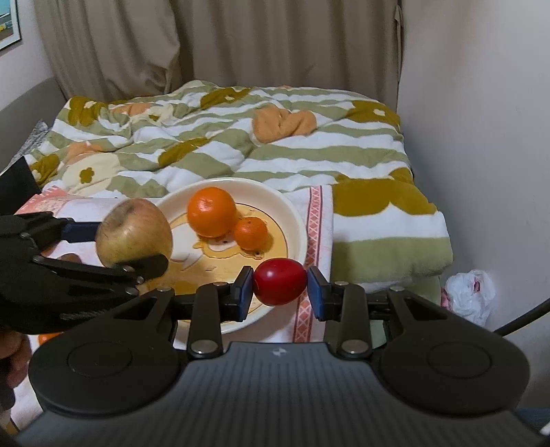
Is it the spot at pixel column 299, row 323 or the small glossy red fruit at column 279, row 282 that's farther from the camera?
Answer:
the spot at pixel column 299, row 323
Please estimate how far the large orange at column 212, row 212 lies from the spot at pixel column 450, row 202. Give it in millimetres. Roughly is fine.
Answer:
738 mm
Report the depth value at the large orange at column 212, row 212. Give it in millimetres. Roughly is fine.
Answer:
270 mm
Depth-wise, which is further back, the small orange at column 251, row 233 or the spot at pixel column 277, row 361?
Answer:
the small orange at column 251, row 233
Give me the direct distance from the cream plate at column 302, row 237 to the small glossy red fruit at column 279, row 282. Give it in millimetres. Roughly is fine.
Answer:
122 mm
Tell me the distance from the camera to the cream plate at column 302, row 237. Give it in millimetres. Roughly is fine.
Answer:
250 mm
Which of the spot at pixel column 409, row 270 and the spot at pixel column 122, row 53 is at the front, depth-wise?
Answer:
the spot at pixel column 409, row 270
How far is the small orange at column 251, row 233 located from the spot at pixel column 409, row 270? Give it in millimetres. Roughly is fine.
Answer:
293 mm
